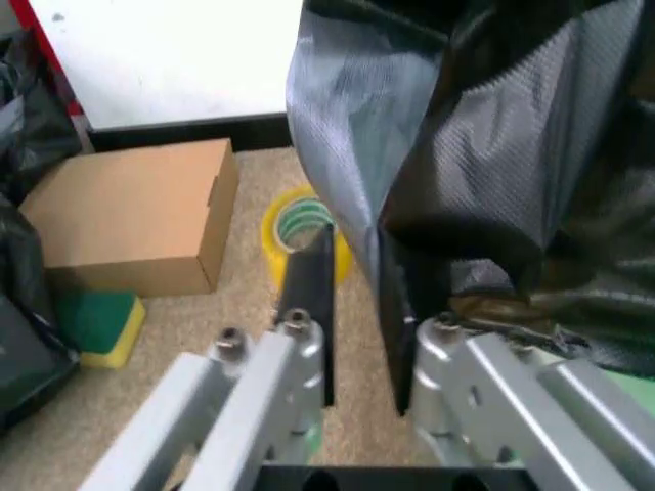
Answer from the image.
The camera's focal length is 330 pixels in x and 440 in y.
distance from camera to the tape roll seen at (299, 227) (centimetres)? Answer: 46.9
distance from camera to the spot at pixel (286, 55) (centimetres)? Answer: 50.8
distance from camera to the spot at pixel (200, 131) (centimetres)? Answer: 58.7
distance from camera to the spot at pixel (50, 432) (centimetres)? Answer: 35.0
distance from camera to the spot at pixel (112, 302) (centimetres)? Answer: 40.8
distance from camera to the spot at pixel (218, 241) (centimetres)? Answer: 46.3
